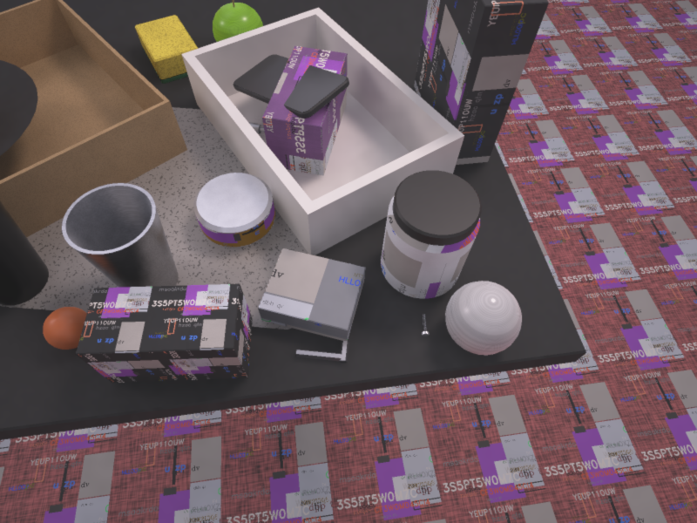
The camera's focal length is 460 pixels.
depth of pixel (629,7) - 2285 mm.
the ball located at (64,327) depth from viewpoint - 415 mm.
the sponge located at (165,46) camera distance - 642 mm.
